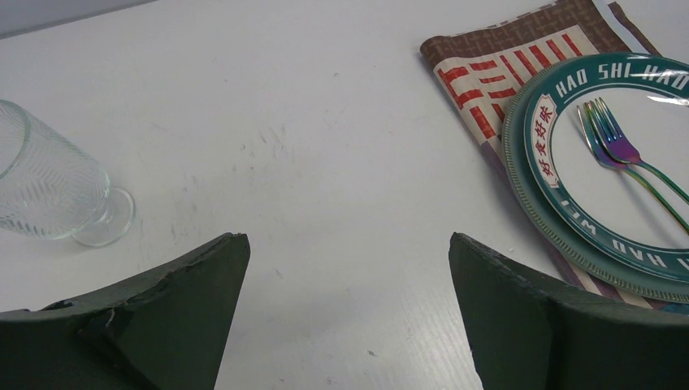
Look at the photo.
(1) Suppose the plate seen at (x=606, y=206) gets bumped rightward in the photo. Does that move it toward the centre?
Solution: no
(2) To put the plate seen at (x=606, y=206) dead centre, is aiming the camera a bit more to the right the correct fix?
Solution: yes
